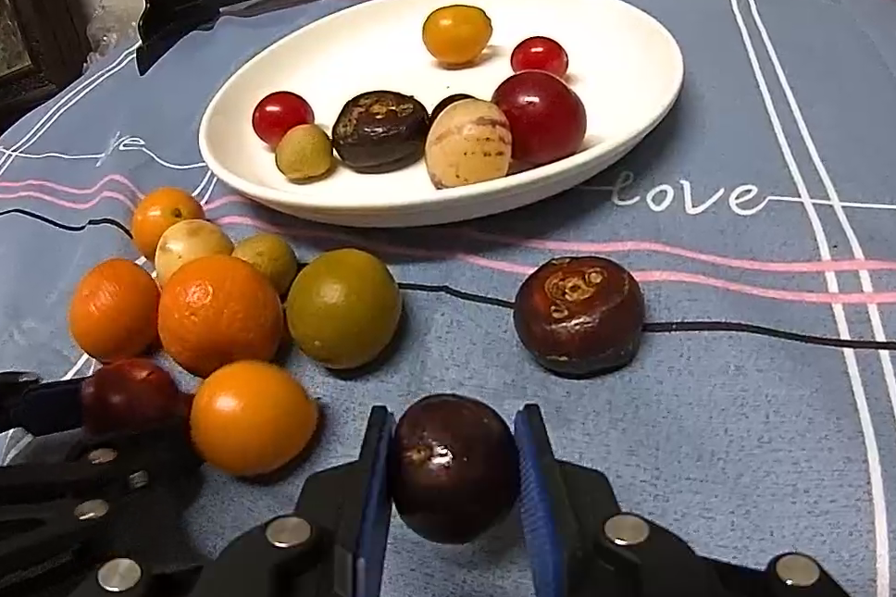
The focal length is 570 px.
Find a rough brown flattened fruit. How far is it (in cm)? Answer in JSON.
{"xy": [580, 314], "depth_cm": 16.5}
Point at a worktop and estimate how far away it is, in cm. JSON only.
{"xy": [880, 415], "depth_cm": 13.3}
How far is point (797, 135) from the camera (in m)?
0.23
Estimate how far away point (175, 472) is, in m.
0.15
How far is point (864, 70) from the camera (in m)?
0.25
